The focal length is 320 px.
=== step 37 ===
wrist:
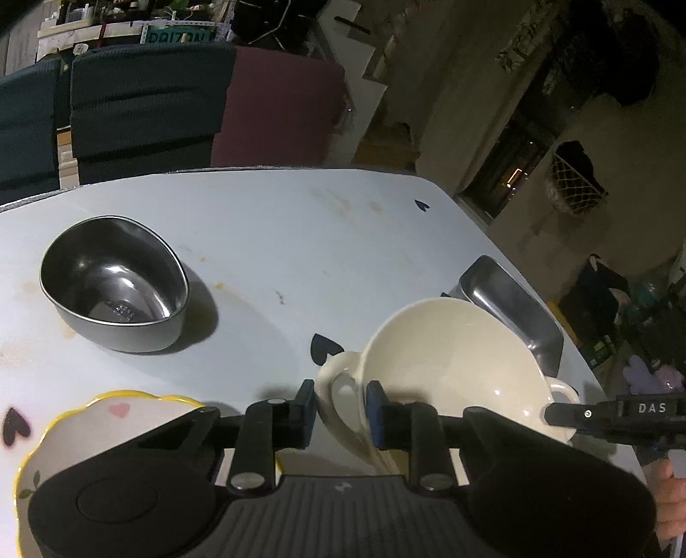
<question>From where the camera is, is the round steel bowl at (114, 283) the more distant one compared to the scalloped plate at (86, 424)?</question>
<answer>yes</answer>
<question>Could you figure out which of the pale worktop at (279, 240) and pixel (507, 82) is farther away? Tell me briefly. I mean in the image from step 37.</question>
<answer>My answer is pixel (507, 82).</answer>
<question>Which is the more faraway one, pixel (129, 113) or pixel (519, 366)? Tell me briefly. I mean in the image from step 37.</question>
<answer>I think pixel (129, 113).</answer>
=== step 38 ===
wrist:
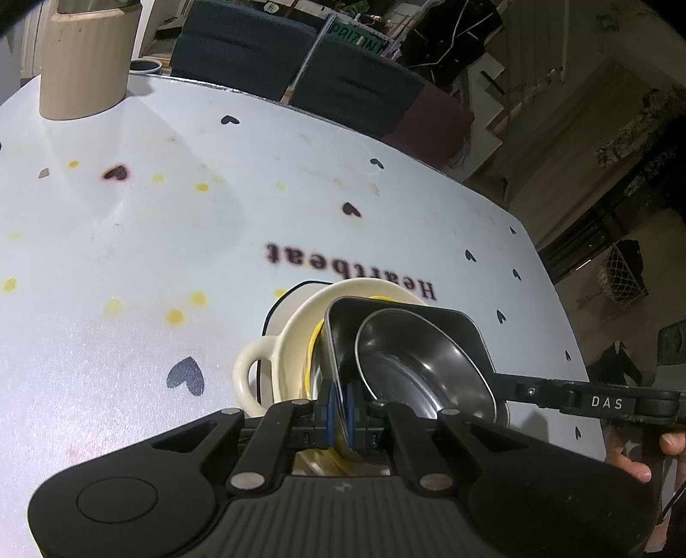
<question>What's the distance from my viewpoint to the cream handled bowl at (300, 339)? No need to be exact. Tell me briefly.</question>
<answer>Its depth is about 8 inches.</answer>
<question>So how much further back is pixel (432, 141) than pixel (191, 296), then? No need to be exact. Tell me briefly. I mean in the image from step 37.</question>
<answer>82 inches, approximately.</answer>
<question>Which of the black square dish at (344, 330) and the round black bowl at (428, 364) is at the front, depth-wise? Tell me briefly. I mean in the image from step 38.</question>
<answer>The black square dish, I think.</answer>
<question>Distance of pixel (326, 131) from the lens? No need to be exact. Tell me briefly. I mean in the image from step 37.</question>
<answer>It's roughly 67 inches from the lens.</answer>
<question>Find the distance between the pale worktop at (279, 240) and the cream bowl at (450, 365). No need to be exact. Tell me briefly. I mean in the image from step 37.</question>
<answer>About 7 inches, straight-line.</answer>
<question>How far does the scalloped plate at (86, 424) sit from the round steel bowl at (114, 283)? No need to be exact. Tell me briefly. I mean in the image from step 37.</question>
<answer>About 5 inches.</answer>
